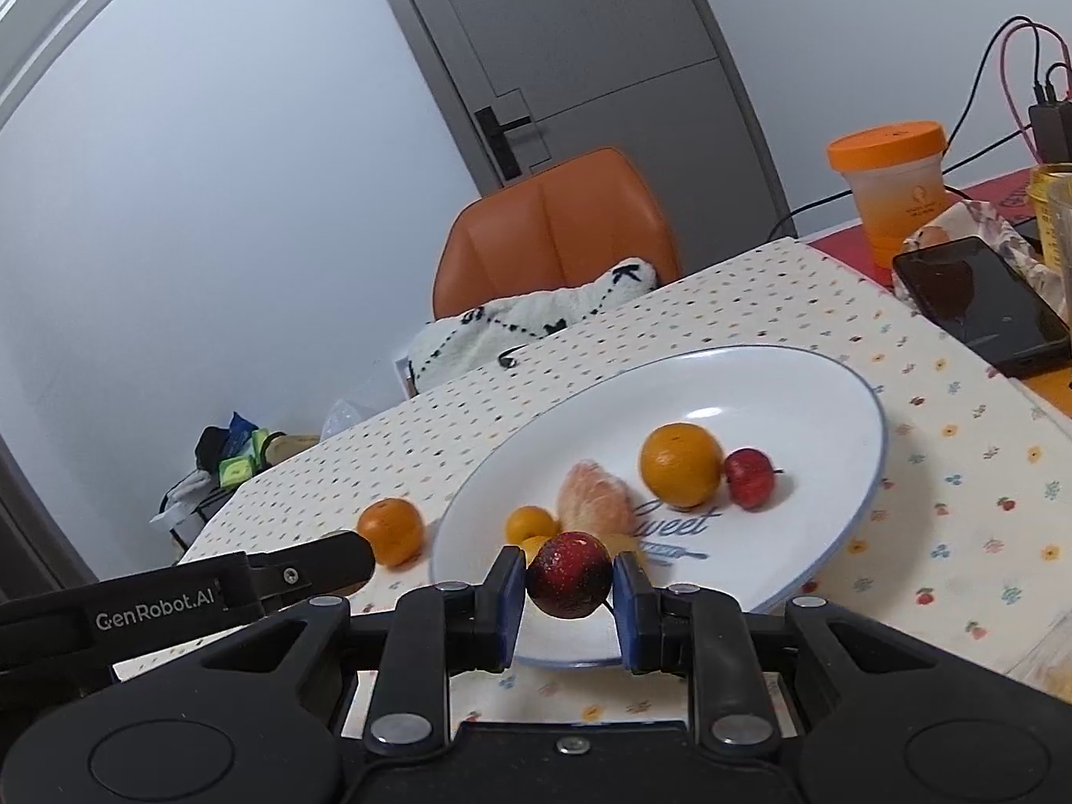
Operator: What would you say the width of the orange at <680, 458> is, in centimetres? Round it. Digits only.
Robot: 4
Operator: Identify the one closer to the camera: the dark red fruit at <571, 570> or the orange at <680, 458>.
Robot: dark red fruit
Operator: How far is the dark red fruit at <571, 570> away from the white plate at <792, 405>, in centimetres? Round it. Digits only.
Robot: 18
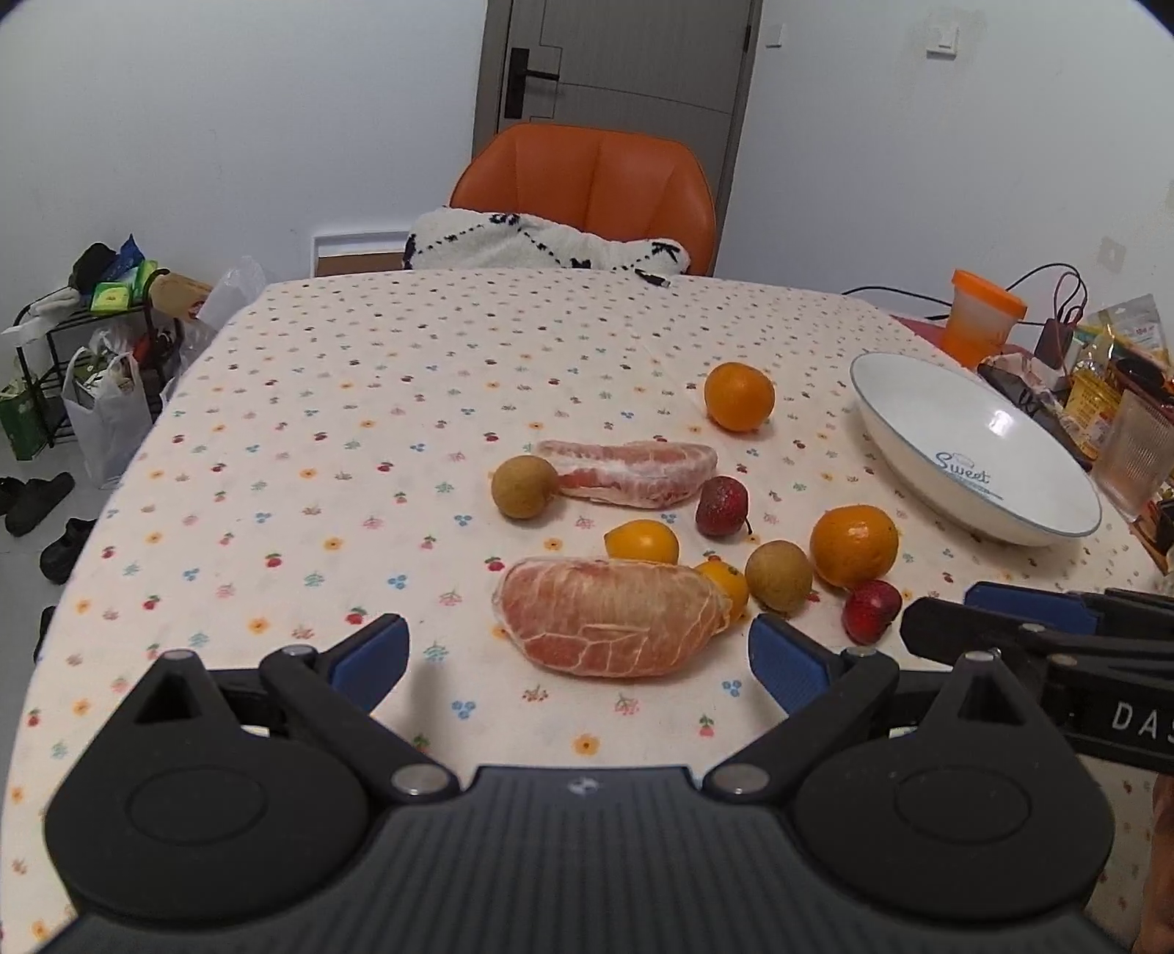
Operator: What would you say the width of the peeled pink pomelo segment at <580, 617> is, in centimetres? Round it. Digits only.
Robot: 4
Operator: Identify the one closer to the camera: the orange at <739, 395> or the peeled pink pomelo segment at <580, 617>.
Robot: peeled pink pomelo segment
Operator: How far is the orange-lidded cup at <984, 312> away from the yellowish small fruit at <650, 541>, in centimetres? Round it. Digits only.
Robot: 55
